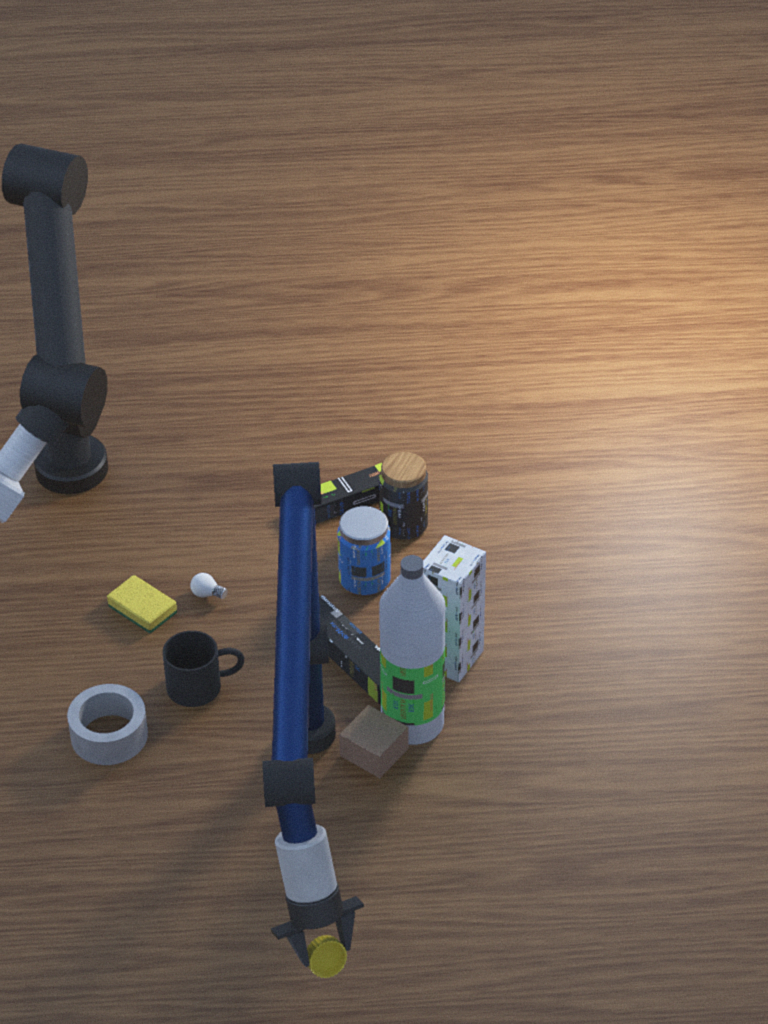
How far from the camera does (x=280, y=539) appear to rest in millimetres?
2943

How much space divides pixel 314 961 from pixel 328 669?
61.1 cm

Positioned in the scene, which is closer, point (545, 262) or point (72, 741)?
point (72, 741)

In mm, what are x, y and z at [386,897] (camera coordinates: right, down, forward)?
(3, 503, 3067)

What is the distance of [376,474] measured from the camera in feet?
11.829

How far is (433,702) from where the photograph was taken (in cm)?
321.2

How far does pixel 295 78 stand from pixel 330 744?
1675 mm

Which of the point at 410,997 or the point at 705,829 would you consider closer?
the point at 410,997

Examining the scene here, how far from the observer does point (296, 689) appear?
280.6 cm

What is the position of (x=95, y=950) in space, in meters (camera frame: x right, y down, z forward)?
(-0.370, 0.562, 3.012)

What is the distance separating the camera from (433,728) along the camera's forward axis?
3.250 meters

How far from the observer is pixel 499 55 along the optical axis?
4.517 metres

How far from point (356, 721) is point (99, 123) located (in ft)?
5.244

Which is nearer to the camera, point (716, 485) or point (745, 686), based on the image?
point (745, 686)

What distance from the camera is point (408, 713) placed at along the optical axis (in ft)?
10.541

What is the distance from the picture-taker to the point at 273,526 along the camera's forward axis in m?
3.577

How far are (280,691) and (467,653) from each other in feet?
1.881
